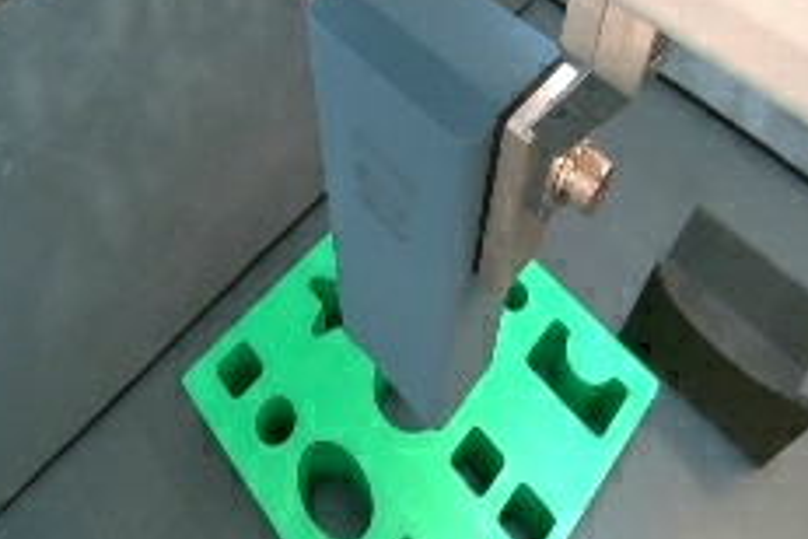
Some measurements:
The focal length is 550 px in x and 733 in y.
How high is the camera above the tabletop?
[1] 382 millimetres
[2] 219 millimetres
1
